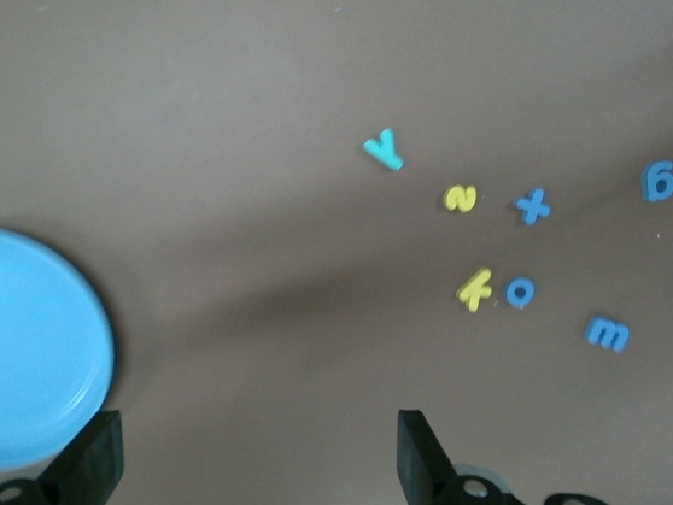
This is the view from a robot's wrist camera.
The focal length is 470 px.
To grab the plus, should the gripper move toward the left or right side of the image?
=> right
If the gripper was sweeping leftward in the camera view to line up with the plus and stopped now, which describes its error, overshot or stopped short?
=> overshot
